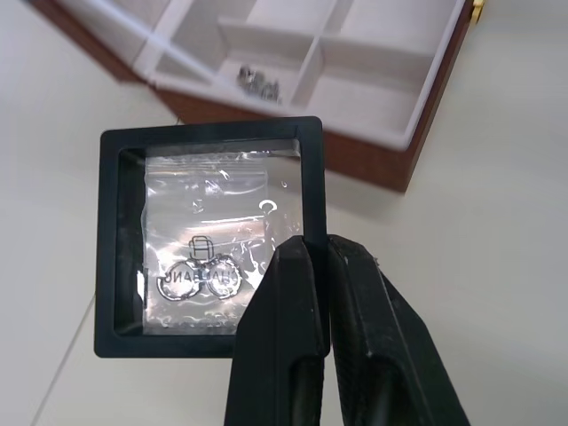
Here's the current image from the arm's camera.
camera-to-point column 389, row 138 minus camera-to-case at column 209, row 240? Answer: 54 millimeters farther.
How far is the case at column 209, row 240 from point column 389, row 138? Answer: Looks like 100 millimeters.
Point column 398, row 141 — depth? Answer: 162 millimeters.
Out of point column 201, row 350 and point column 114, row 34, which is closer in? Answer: That's point column 201, row 350.
